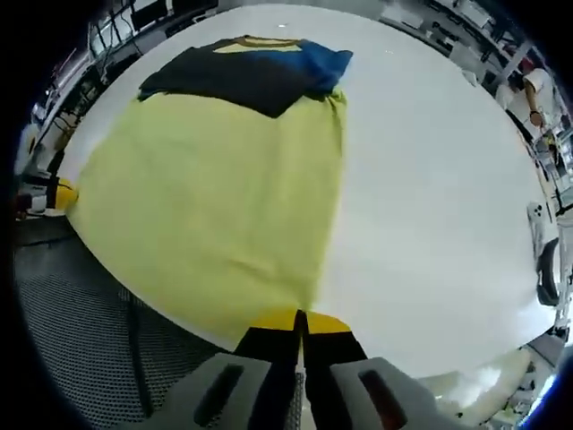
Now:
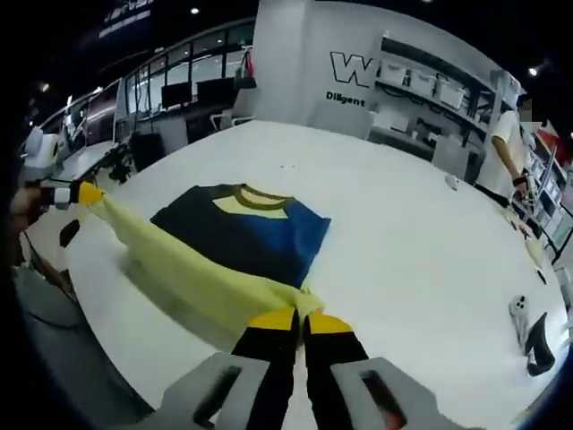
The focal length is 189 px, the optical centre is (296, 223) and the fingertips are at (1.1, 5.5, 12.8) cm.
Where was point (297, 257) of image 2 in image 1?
[321, 73]
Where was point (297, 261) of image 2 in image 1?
[322, 75]
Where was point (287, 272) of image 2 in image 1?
[312, 84]
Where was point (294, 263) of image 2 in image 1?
[318, 77]
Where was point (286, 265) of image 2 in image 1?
[310, 79]
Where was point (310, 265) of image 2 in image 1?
[336, 82]
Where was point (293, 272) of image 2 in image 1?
[318, 83]
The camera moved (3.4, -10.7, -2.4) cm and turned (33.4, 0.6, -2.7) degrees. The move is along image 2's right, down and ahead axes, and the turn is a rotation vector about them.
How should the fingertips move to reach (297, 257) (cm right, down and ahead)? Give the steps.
Same point in image 1: (321, 73)
Lens distortion: too large to triangulate
Depth by eye ≈ 27.6 cm
Right of the camera = (x - centre x) * depth / focal length = (297 - 296) * 27.6 / 189 = 0.1 cm
Down from the camera = (y - centre y) * depth / focal length = (257 - 223) * 27.6 / 189 = 5.0 cm
Offset = (right, down, depth) - fingertips = (0.1, 5.0, 27.6) - (1.1, 5.5, 12.8) = (-1.0, -0.5, 14.8) cm
Would the fingertips close on that exact spot? no
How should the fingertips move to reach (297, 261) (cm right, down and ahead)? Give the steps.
Same point in image 1: (322, 75)
Lens distortion: too large to triangulate
Depth by eye ≈ 27.1 cm
Right of the camera = (x - centre x) * depth / focal length = (297 - 296) * 27.1 / 189 = 0.1 cm
Down from the camera = (y - centre y) * depth / focal length = (261 - 223) * 27.1 / 189 = 5.4 cm
Offset = (right, down, depth) - fingertips = (0.1, 5.4, 27.1) - (1.1, 5.5, 12.8) = (-1.0, -0.1, 14.3) cm
Would the fingertips close on that exact spot? no
